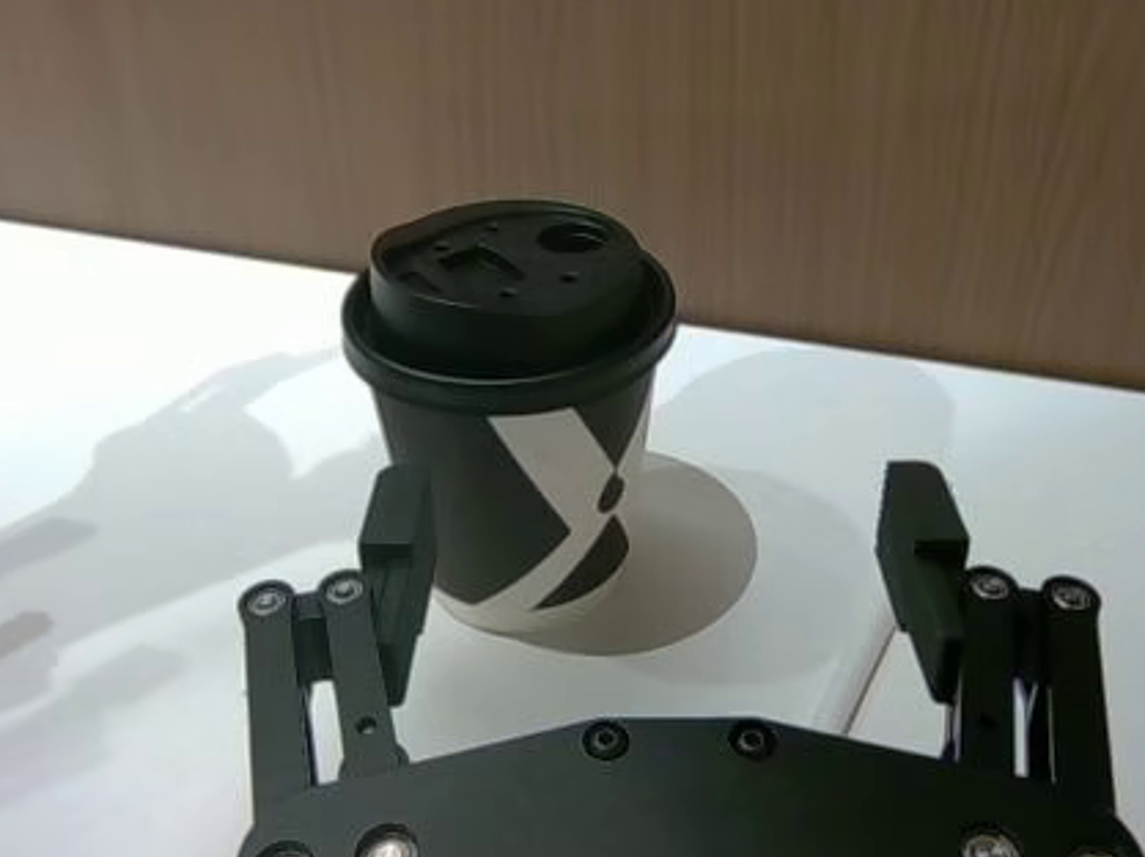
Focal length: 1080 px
Would you mind estimating how wide the cup is? (in millimetres) 77 mm.
What's the biggest dimension of the cup? (in millimetres) 118 mm.
